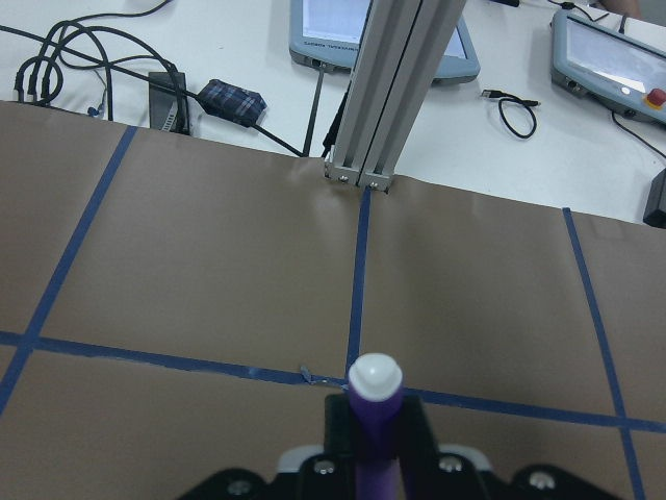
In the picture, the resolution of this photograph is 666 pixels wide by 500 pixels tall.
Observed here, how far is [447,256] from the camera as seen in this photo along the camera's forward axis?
482mm

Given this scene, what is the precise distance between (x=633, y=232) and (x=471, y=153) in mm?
238

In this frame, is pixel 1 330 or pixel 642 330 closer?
pixel 1 330

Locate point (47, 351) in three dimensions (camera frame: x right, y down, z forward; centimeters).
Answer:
(-21.6, 7.5, 36.0)

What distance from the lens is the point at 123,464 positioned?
32.9 cm

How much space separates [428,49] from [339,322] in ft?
0.771

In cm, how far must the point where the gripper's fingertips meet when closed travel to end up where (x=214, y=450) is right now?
22.6

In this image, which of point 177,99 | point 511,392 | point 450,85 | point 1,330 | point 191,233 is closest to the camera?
point 1,330

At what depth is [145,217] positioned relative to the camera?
441 millimetres

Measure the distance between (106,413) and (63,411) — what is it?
1.12 inches

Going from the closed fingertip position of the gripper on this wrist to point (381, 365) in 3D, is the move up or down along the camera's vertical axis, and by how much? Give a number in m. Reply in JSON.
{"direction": "up", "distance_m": 0.024}

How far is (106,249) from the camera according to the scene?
41.6 centimetres

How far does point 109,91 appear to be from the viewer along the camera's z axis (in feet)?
1.937

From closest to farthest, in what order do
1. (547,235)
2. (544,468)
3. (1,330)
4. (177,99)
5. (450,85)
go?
(544,468)
(1,330)
(547,235)
(177,99)
(450,85)

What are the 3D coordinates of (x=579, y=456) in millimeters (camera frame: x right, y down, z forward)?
(199, 167, 394)

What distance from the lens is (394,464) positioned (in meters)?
0.115

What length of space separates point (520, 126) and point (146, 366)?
64.9 centimetres

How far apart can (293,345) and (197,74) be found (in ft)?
1.436

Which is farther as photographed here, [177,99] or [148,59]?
[148,59]

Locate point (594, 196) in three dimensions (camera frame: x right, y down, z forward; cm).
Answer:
(37.5, -8.1, 69.9)

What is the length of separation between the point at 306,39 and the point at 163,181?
359 millimetres

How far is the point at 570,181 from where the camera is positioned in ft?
2.320

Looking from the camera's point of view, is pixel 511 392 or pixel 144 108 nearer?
pixel 511 392

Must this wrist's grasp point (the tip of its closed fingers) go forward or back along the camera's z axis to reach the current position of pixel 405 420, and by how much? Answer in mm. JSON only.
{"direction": "back", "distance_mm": 24}

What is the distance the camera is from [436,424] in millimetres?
386

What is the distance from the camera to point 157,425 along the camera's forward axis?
0.347 metres

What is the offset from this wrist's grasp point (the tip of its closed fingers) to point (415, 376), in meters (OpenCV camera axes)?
(0.055, 0.047, 0.245)
